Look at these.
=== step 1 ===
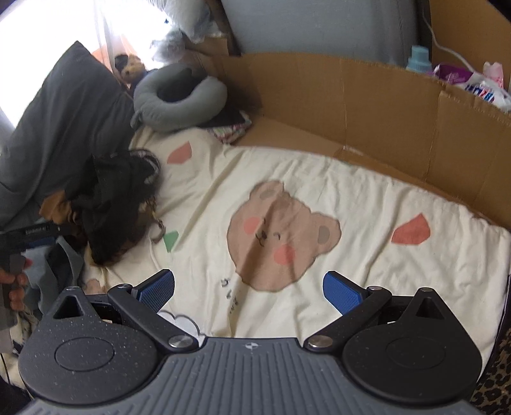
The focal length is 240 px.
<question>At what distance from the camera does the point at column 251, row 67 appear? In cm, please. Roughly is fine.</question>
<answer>Approximately 57 cm.</answer>
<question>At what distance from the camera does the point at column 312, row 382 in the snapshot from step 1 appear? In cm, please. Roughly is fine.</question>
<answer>4 cm, roughly.</answer>
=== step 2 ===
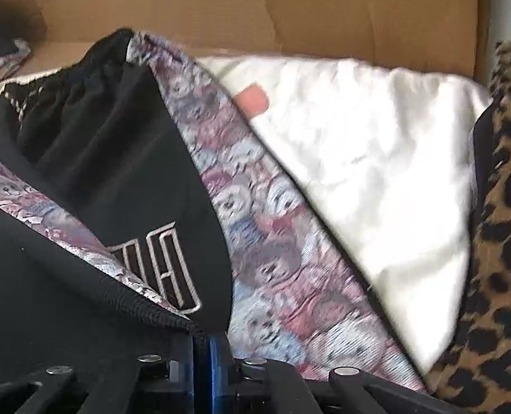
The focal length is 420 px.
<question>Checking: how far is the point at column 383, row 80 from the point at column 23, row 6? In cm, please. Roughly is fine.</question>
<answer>Just about 72 cm.</answer>
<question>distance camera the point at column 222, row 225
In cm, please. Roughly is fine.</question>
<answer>Roughly 30 cm from the viewpoint.</answer>
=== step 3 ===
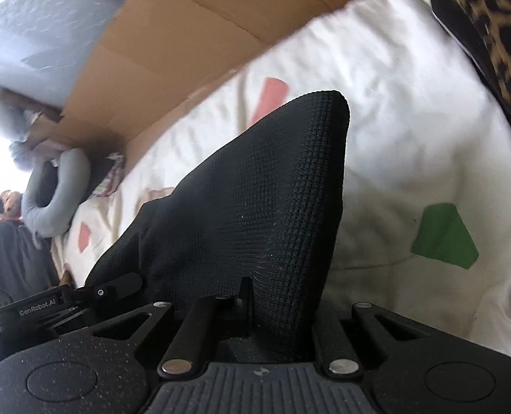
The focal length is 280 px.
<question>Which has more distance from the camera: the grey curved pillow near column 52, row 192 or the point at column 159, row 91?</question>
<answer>The grey curved pillow near column 52, row 192 is the farther one.</answer>
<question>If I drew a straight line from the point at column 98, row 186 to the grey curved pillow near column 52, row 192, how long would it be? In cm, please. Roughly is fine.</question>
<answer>It comes to 18 cm.</answer>
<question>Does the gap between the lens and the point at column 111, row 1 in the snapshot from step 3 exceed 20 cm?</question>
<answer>Yep.</answer>
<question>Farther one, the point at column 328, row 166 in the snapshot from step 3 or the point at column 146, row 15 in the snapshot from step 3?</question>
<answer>The point at column 146, row 15 in the snapshot from step 3 is more distant.</answer>
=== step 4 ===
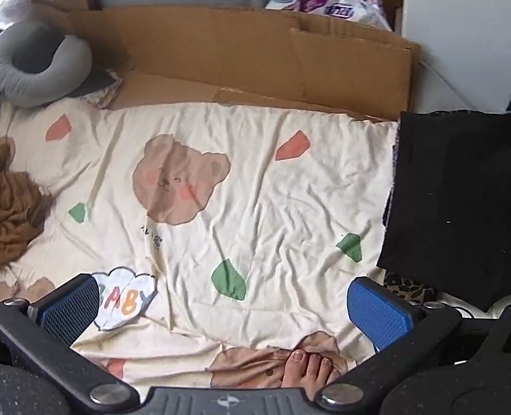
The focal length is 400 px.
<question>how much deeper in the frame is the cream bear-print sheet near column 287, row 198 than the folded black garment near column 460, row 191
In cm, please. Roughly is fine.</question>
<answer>15 cm more distance.</answer>
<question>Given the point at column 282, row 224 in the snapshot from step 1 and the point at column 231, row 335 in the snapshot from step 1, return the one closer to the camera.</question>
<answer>The point at column 231, row 335 in the snapshot from step 1 is closest.</answer>
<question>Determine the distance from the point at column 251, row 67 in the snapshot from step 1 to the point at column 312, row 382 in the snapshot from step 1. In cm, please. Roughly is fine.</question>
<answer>My estimate is 69 cm.</answer>
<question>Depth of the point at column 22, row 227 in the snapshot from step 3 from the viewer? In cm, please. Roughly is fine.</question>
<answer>Roughly 71 cm from the viewpoint.</answer>
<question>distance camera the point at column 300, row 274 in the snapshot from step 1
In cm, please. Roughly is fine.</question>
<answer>36 cm or so.</answer>
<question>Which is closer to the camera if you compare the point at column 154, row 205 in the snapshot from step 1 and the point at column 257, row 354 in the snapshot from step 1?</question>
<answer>The point at column 257, row 354 in the snapshot from step 1, it seems.</answer>
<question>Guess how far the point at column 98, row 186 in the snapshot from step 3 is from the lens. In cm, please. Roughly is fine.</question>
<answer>I'd estimate 68 cm.</answer>
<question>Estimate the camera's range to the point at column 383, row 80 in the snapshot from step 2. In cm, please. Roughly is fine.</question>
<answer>37 cm from the camera.</answer>
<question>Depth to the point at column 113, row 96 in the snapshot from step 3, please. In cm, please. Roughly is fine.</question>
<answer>The point at column 113, row 96 in the snapshot from step 3 sits about 56 cm away.</answer>
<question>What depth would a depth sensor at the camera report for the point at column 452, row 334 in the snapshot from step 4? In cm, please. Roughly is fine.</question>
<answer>8 cm.</answer>
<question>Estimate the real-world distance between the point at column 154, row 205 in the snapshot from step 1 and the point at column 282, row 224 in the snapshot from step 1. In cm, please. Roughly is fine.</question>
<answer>approx 32 cm</answer>
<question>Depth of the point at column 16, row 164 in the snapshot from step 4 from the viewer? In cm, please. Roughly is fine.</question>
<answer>Estimated at 84 cm.</answer>
